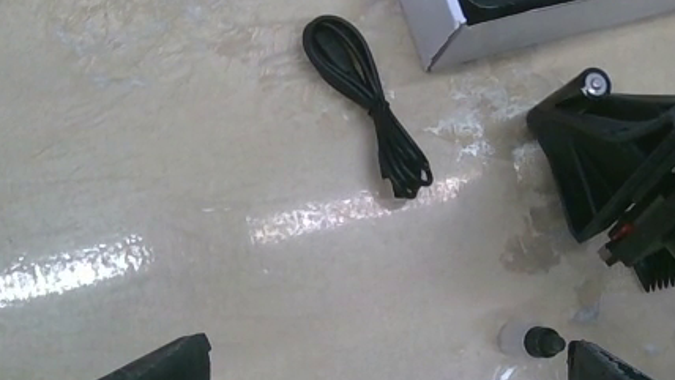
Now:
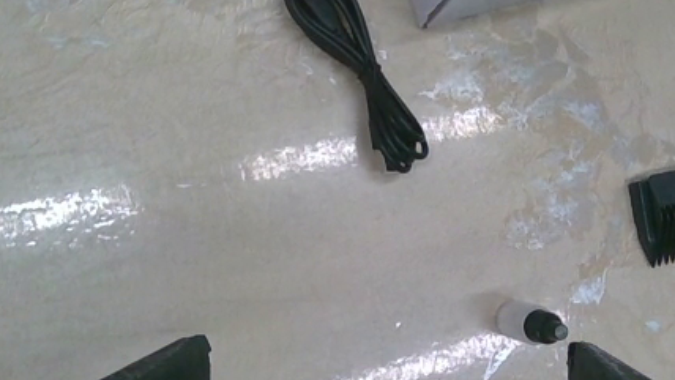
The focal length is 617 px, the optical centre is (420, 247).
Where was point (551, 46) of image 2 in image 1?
[544, 88]
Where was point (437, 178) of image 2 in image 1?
[441, 206]
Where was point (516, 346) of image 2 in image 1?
[518, 365]
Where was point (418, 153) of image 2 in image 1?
[424, 181]
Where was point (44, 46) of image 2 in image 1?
[89, 85]
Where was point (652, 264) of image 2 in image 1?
[646, 289]
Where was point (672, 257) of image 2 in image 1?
[665, 283]
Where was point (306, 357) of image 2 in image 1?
[318, 372]
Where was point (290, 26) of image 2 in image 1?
[308, 68]
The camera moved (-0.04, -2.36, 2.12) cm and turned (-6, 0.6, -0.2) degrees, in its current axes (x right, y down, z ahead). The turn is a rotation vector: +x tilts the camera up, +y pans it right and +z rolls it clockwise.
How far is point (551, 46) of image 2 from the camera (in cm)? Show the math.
Match in image 1: (544, 88)
Lens distortion: small
Without the rotation = (544, 88) rotated by (6, -0.6, 0.2) degrees = (542, 18)
Disparity in y = 18 - 46 = -28 px
Pixels from centre = 18 - 247 = -229 px
Depth = (focal length * move down - pixels from centre * move ahead) / disparity = (617 * (-2.36) - (-229) * 2.12) / (-28) = (-1456.12 - (-485.48)) / (-28) = -970.64 / (-28) = 34.7 cm
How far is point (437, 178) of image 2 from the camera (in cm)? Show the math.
Match in image 1: (441, 206)
Lens distortion: small
Without the rotation = (441, 206) rotated by (6, -0.6, 0.2) degrees = (435, 140)
Disparity in y = 140 - 178 = -38 px
Pixels from centre = 140 - 247 = -107 px
Depth = (focal length * move down - pixels from centre * move ahead) / disparity = (617 * (-2.36) - (-107) * 2.12) / (-38) = (-1456.12 - (-226.84)) / (-38) = -1229.28 / (-38) = 32.3 cm
